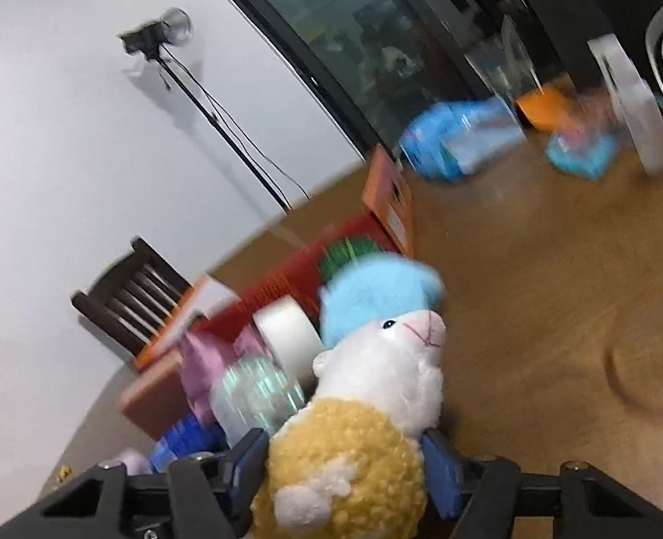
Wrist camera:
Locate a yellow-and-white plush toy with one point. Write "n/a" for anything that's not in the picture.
(360, 440)
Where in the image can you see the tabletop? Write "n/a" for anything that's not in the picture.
(600, 269)
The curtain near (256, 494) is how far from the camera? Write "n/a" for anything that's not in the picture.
n/a
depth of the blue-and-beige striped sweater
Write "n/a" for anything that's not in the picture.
n/a
